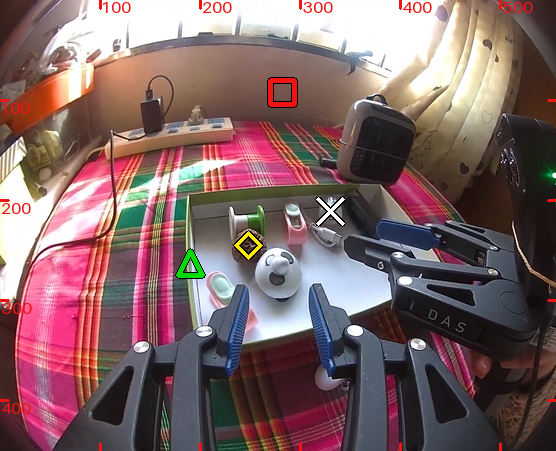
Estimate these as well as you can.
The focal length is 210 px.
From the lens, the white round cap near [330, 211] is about 227 mm away.
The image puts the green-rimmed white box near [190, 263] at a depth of 148 mm.
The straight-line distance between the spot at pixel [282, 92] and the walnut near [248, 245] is 463 mm.
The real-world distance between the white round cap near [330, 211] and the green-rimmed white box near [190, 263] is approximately 153 mm.
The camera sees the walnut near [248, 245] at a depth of 174 mm.
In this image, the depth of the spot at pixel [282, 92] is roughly 453 mm.
